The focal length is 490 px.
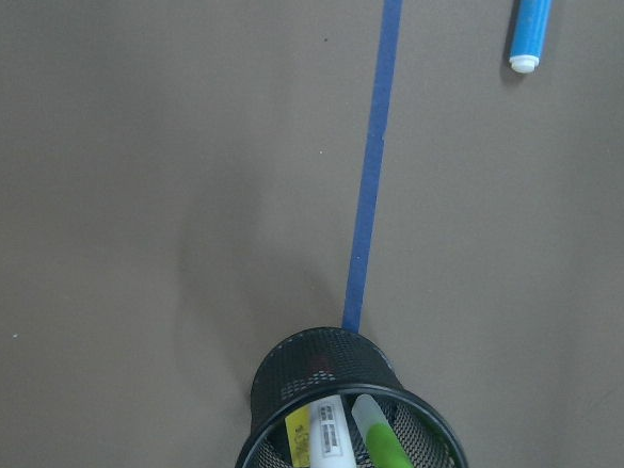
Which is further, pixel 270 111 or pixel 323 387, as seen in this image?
pixel 270 111

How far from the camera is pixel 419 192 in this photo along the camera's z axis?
27.7 cm

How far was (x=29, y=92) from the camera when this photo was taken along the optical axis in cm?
25.6

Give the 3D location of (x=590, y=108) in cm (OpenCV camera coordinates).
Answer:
(15.7, -7.1, 28.2)

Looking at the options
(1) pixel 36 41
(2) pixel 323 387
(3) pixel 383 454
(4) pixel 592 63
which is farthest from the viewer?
(4) pixel 592 63

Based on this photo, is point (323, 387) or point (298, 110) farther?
point (298, 110)

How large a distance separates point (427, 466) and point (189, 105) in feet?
0.699

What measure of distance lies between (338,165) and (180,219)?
91mm

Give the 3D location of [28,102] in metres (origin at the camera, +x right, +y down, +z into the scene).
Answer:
(-0.149, -0.069, 0.257)

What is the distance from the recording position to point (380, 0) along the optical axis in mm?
269

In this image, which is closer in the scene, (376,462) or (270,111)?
(376,462)

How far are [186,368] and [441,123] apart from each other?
7.70 inches

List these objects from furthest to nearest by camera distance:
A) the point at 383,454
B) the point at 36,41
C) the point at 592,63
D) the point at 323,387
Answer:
the point at 592,63 > the point at 36,41 > the point at 383,454 > the point at 323,387

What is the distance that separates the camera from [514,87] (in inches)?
10.94

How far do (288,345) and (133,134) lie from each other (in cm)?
13.9

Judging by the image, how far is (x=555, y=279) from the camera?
287 millimetres

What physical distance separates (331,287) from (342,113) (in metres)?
0.096

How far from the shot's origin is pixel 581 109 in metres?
0.282

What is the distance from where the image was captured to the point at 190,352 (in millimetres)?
272

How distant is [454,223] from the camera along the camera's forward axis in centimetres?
28.0

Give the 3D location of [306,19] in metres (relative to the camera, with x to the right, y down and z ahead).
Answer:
(-0.003, -0.115, 0.266)

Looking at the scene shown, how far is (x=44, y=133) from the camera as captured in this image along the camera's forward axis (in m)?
0.258

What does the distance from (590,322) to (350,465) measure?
19.4 centimetres
